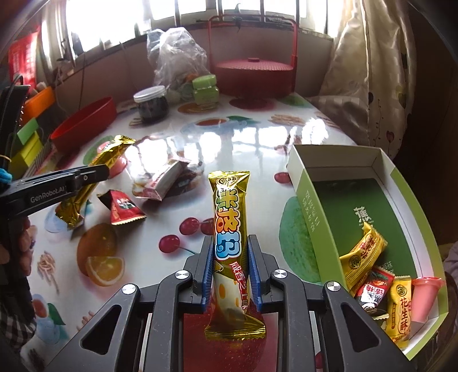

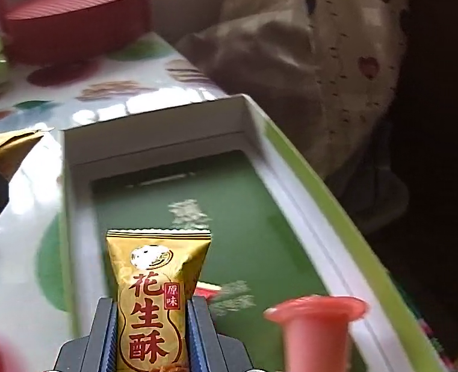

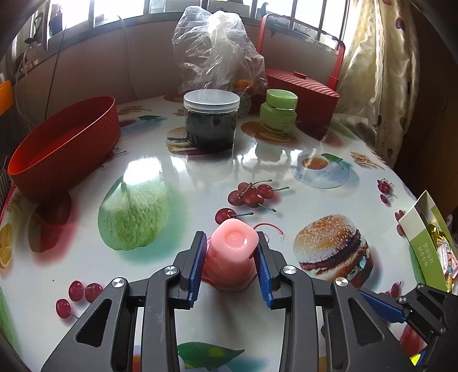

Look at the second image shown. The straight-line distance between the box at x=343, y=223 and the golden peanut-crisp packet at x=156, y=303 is 125 millimetres.
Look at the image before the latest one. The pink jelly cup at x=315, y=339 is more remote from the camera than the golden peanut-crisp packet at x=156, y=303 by 37 millimetres.
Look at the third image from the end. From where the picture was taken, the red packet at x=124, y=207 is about 162 millimetres away.
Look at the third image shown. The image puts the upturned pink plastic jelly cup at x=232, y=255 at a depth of 90 millimetres.
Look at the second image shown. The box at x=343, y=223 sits 199 millimetres from the camera.
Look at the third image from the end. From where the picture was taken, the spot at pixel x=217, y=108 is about 331 millimetres away.
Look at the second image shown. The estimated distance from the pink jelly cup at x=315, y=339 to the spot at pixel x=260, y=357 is 37 millimetres.
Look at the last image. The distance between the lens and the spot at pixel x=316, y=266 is 126 millimetres.
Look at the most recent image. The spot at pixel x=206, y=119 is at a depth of 193 millimetres.
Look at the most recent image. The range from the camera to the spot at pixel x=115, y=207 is 145 millimetres.
